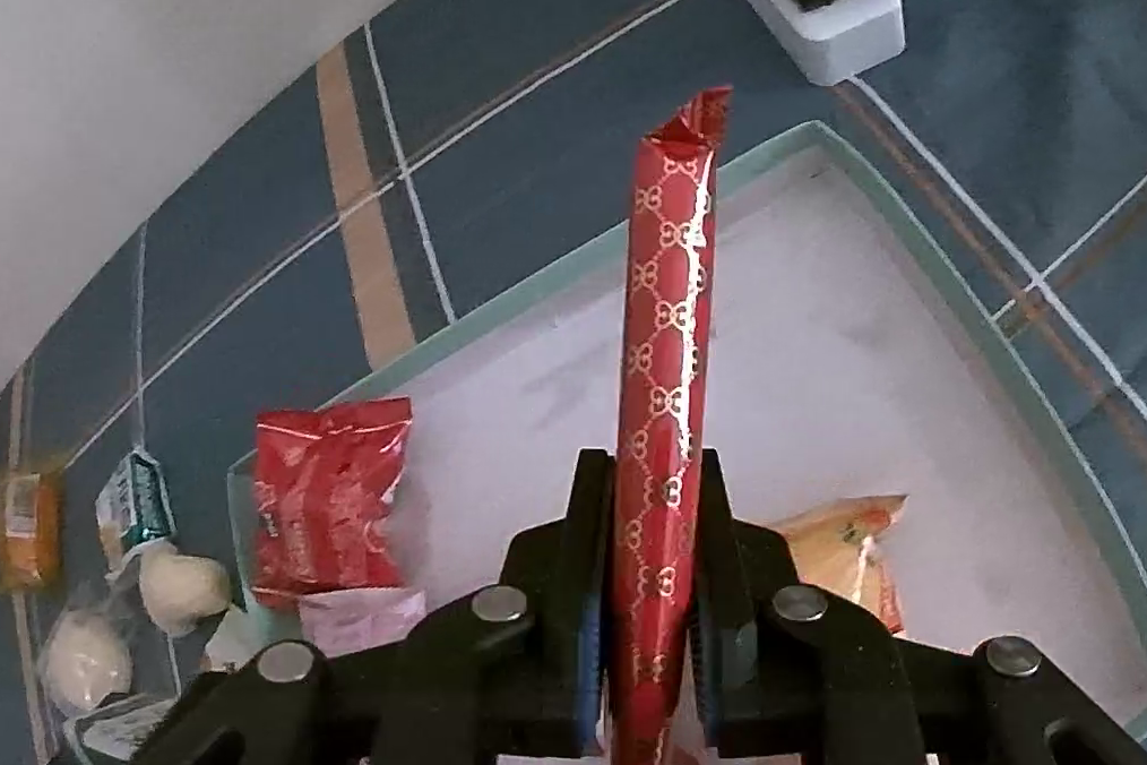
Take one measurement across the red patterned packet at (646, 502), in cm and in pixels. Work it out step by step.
True span ≈ 1.0 cm
Edges: (615, 500), (697, 506)
Apparent span = √((697 − 615)² + (506 − 500)²) = 82 px
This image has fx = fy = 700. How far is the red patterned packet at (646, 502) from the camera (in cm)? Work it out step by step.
Distance = focal length × true span / apparent span = 700 × 1.0 / 82 = 8.5 cm
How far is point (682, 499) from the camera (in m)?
0.085
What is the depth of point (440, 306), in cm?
30.1
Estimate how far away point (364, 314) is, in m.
0.315
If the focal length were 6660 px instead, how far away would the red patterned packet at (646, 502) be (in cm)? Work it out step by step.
Distance = focal length × true span / apparent span = 6660 × 1.0 / 82 = 81.2 cm
